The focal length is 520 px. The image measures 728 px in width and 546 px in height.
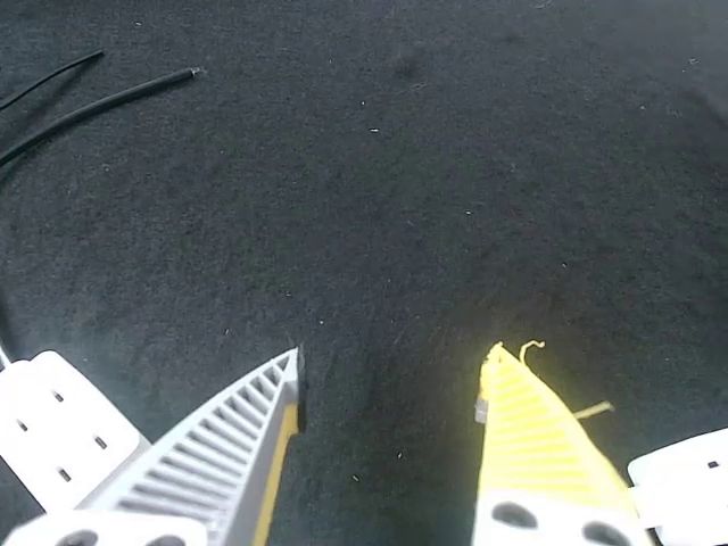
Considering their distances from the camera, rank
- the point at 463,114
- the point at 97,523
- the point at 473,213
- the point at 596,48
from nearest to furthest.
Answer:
the point at 97,523
the point at 473,213
the point at 463,114
the point at 596,48

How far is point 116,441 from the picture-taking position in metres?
0.155

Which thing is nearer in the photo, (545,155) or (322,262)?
(322,262)

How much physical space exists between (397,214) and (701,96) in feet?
0.625

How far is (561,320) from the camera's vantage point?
206 mm

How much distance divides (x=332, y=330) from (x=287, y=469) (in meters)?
0.052

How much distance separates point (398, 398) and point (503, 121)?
0.157 m

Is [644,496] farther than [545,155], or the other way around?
[545,155]

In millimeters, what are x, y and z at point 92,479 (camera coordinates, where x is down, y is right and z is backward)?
(62, -75, -150)

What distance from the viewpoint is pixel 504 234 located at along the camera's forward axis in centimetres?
22.8

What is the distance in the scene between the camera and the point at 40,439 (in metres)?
0.155

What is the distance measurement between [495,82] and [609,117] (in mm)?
61

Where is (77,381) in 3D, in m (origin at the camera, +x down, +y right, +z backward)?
(0.037, -0.087, -0.165)

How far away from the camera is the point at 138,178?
0.234 metres

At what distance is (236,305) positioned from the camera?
0.203 meters

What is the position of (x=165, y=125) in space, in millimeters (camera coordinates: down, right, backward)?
(-68, -90, -251)

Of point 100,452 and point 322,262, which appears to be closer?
point 100,452

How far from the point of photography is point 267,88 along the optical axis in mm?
269

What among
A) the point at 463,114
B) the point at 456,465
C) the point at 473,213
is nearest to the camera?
the point at 456,465

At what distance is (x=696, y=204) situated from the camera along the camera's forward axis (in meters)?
0.241

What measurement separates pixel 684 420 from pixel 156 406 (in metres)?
0.189

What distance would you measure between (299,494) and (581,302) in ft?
0.435

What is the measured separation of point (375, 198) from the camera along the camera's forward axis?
235 millimetres
